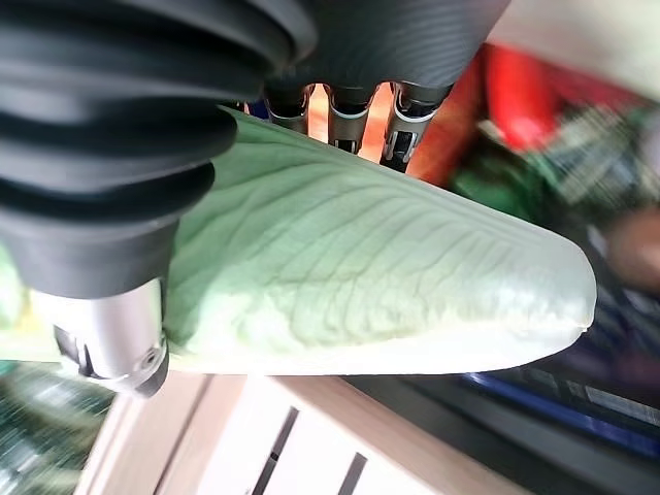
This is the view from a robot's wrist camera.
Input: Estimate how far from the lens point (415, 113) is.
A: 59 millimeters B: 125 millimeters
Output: B
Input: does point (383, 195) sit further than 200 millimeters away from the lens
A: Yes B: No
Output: B
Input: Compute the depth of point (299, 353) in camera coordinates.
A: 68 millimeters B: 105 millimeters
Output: B
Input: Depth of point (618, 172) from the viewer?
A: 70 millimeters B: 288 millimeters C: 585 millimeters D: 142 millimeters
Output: B
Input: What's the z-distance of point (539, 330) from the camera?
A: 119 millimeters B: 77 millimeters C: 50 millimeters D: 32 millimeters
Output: A
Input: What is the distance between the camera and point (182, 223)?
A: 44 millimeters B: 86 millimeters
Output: B
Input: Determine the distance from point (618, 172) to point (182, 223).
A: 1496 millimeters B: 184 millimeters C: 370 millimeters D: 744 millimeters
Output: C
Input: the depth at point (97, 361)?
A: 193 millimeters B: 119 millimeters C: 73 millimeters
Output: C
